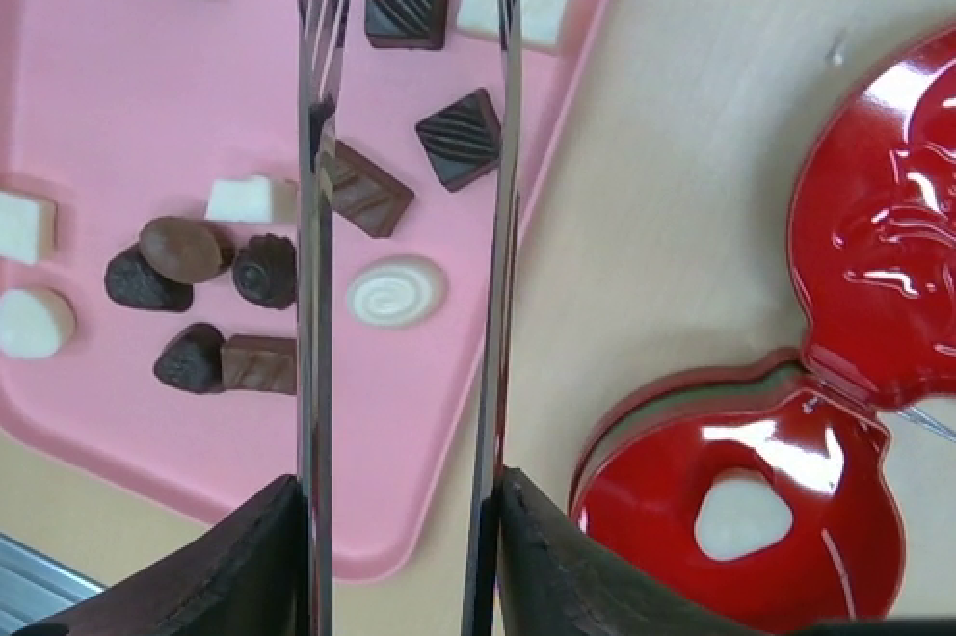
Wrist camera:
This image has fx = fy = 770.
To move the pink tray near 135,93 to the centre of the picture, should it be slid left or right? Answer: right
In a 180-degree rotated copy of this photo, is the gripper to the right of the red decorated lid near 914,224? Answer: yes
